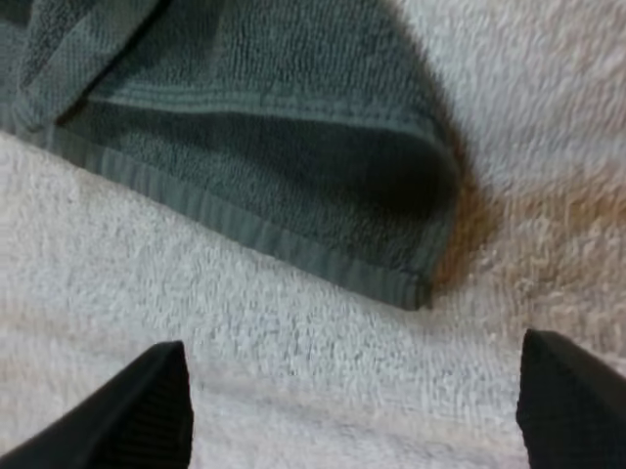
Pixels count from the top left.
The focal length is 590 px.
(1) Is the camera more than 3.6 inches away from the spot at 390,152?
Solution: Yes.
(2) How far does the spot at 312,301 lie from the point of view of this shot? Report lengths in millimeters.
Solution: About 221 millimeters from the camera.
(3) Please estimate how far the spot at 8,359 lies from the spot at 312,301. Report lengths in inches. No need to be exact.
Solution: About 7 inches.
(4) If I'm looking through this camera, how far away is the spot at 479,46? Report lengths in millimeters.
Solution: Somewhere near 188 millimeters.
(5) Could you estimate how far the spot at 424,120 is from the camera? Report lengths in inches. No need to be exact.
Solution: Close to 7 inches.
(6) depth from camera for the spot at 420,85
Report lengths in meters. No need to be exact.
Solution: Looks like 0.19 meters.
